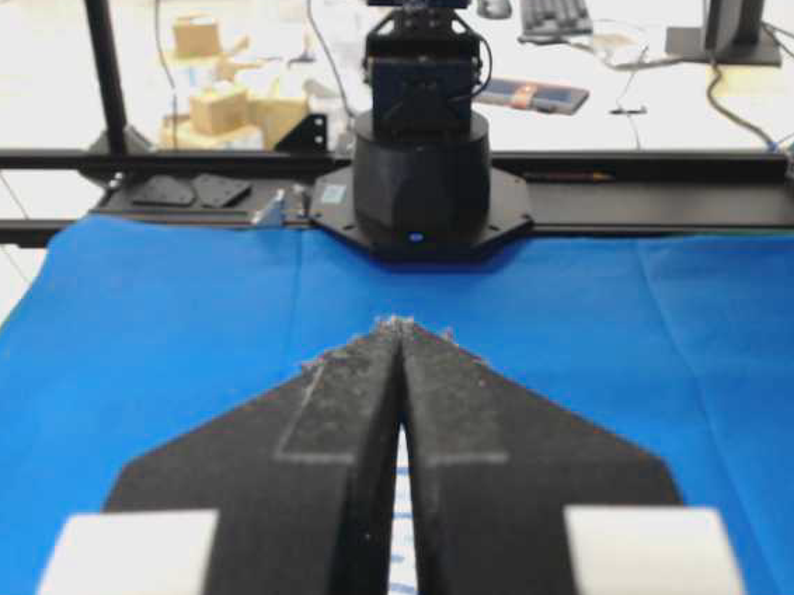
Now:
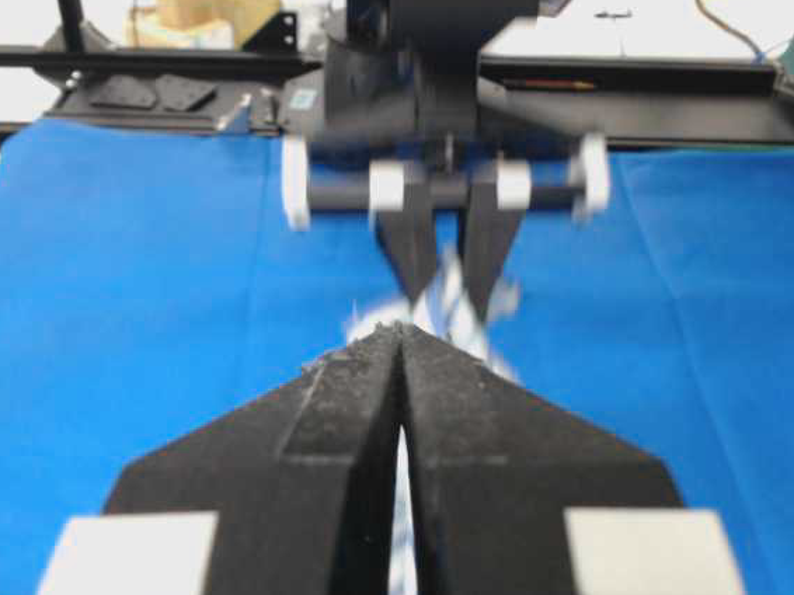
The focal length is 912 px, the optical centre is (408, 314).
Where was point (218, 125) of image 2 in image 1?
[252, 219]
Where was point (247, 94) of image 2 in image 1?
[280, 190]
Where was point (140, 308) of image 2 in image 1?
[180, 391]
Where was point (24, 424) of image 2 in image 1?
[69, 502]
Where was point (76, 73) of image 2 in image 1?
[119, 174]
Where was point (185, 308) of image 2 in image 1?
[223, 391]
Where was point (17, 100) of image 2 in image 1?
[64, 199]
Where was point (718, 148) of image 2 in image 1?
[734, 233]
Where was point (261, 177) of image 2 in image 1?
[293, 267]
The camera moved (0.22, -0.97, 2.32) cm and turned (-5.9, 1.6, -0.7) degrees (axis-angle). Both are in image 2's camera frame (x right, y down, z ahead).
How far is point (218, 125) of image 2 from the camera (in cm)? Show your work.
Same point in image 1: (252, 219)
Lens distortion: small
Corrected for the turn = (252, 219) rotated by (5.9, -1.6, 0.7) degrees = (225, 120)
Parallax in x = 225 − 218 = 7 px, too small to triangulate
Depth ≈ 81.8 cm
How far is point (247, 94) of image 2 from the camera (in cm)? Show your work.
Same point in image 1: (280, 190)
Lens distortion: small
Corrected for the turn = (280, 190) rotated by (5.9, -1.6, 0.7) degrees = (253, 90)
Parallax in x = 253 − 247 = 6 px, too small to triangulate
Depth ≈ 87.4 cm
